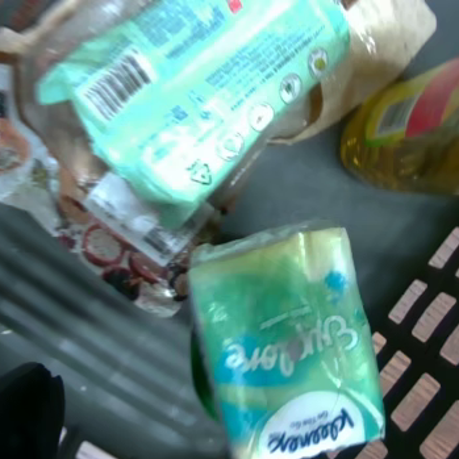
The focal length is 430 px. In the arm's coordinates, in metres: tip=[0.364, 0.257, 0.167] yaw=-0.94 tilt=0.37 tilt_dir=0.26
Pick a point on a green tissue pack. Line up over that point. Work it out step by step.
Green tissue pack: pixel (283, 347)
Spot straight below the gripper: (238, 336)
Gap right in the image ≈ 0.013 m
Gap up in the image ≈ -0.004 m
Image right, in the arm's axes = (cos(yaw), sin(yaw)) = (cos(-0.94), sin(-0.94)) = (0.590, -0.808)
Image up, in the arm's axes = (-sin(yaw), cos(yaw)) = (0.808, 0.590)
Move = gap right · image right + gap up · image up = 0.013 · (0.590, -0.808) + (-0.004) · (0.808, 0.590) = (0.004, -0.013) m
Target = tip + move = (0.364, 0.257) + (0.004, -0.013) = (0.368, 0.244) m
Distance to move = √(0.004² + (-0.013)²) = 0.014 m
Lined up already (within 0.02 m)? 0.014 < 0.02, so yes
